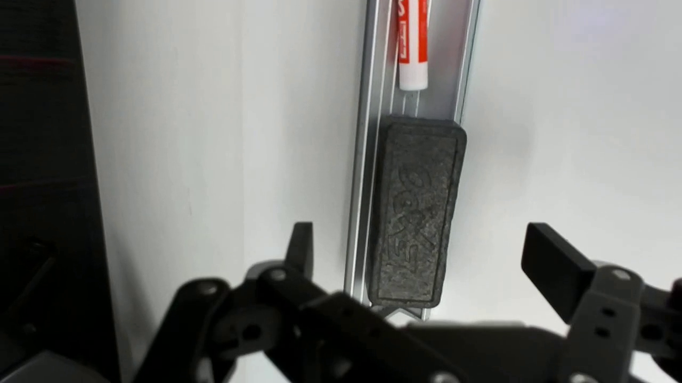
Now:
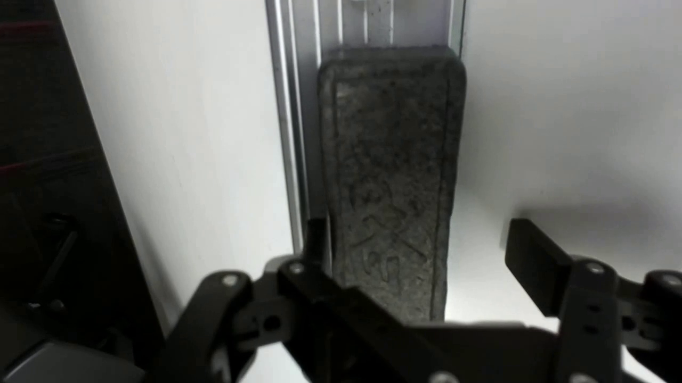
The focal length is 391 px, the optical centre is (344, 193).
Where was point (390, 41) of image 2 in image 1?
[415, 114]
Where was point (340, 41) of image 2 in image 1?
[390, 112]
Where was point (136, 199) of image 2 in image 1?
[129, 228]
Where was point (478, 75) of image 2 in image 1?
[468, 140]
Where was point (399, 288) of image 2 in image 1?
[415, 267]
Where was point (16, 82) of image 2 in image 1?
[27, 109]
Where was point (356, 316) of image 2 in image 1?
on the gripper
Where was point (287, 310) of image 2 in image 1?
on the gripper
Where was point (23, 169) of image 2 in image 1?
[14, 192]
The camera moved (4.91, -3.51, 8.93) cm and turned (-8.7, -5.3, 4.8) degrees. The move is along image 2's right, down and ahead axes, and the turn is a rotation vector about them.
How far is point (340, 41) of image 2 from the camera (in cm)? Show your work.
Same point in image 1: (390, 112)
Lens distortion: small
With the camera's turn undone = (390, 112) rotated by (8.7, 5.3, -4.8) degrees = (420, 40)
Parallax in x = 420 - 340 = 80 px
Pixels from centre = 420 - 344 = 76 px
Depth = (focal length × move right - pixels from centre × move ahead) / parallax = (391 × 4.91 - 76 × 8.93) / 80 = (1919.81 - 678.68) / 80 = 1241.13 / 80 = 15.5 cm
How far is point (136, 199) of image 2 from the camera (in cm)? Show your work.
Same point in image 1: (129, 228)
Lens distortion: small
With the camera's turn undone = (129, 228) rotated by (8.7, 5.3, -4.8) degrees = (176, 184)
Parallax in x = 176 - 136 = 40 px
Pixels from centre = 176 - 344 = -168 px
Depth = (focal length × move right - pixels from centre × move ahead) / parallax = (391 × 4.91 - (-168) × 8.93) / 40 = (1919.81 - (-1500.24)) / 40 = 3420.05 / 40 = 85.5 cm
